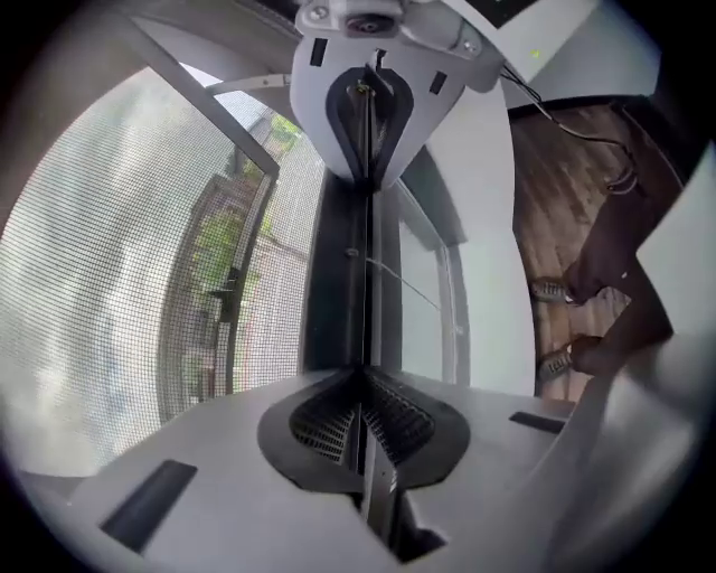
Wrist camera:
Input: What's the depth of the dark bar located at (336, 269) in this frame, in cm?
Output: 12.2 cm.
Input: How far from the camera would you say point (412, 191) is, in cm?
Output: 52.7 cm.
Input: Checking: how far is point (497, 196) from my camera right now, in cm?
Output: 44.6 cm.
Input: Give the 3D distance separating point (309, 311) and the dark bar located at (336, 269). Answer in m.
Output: 0.036 m.
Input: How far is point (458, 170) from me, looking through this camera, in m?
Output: 0.409 m.
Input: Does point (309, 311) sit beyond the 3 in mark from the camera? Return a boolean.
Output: True
